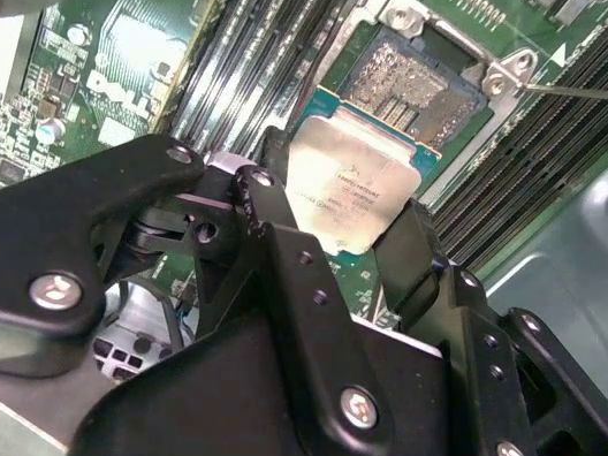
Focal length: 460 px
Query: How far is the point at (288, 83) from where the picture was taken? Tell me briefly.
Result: I'd say 0.179 metres.
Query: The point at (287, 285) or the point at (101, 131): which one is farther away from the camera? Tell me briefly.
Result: Looks like the point at (101, 131).
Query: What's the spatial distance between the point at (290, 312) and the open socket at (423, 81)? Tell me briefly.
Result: Estimated: 0.131 metres.
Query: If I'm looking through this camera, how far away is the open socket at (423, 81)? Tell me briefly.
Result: Roughly 0.173 metres.
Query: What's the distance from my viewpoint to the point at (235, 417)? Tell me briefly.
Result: I'd say 0.061 metres.
